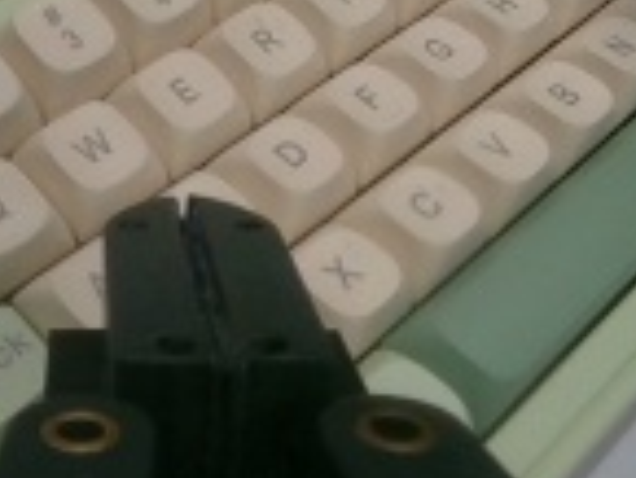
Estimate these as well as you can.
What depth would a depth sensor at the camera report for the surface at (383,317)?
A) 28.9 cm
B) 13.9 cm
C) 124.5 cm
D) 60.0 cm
B
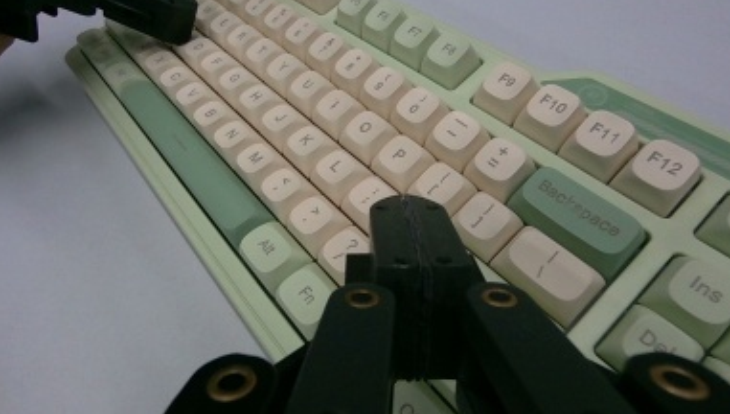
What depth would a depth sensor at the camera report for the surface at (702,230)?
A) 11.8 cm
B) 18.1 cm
A
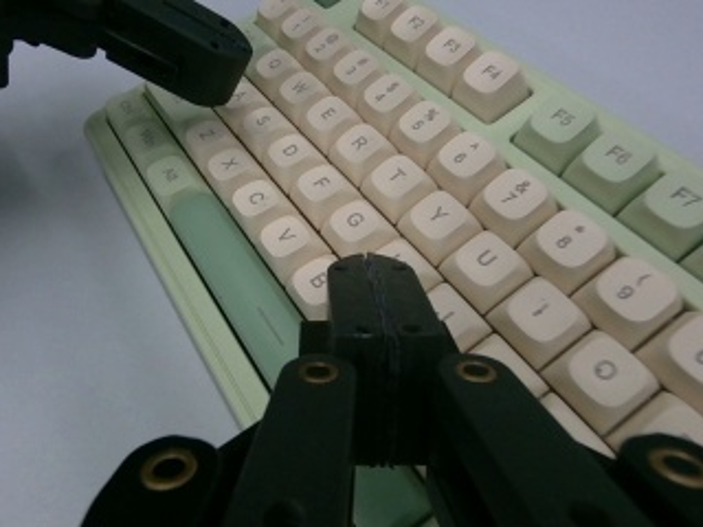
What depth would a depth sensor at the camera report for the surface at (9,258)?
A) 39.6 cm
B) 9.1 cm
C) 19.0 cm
C
